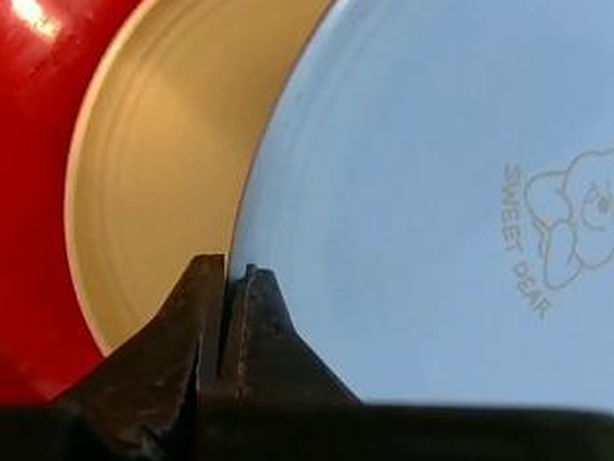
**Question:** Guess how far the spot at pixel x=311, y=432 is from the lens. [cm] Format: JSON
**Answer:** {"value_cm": 3}

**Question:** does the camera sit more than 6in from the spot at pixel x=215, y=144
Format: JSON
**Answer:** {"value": true}

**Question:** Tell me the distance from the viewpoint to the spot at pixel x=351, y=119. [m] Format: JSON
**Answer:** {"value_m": 0.15}

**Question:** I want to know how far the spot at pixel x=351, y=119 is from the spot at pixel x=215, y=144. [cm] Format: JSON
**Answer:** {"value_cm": 13}

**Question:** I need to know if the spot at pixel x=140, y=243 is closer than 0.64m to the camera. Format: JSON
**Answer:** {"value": true}

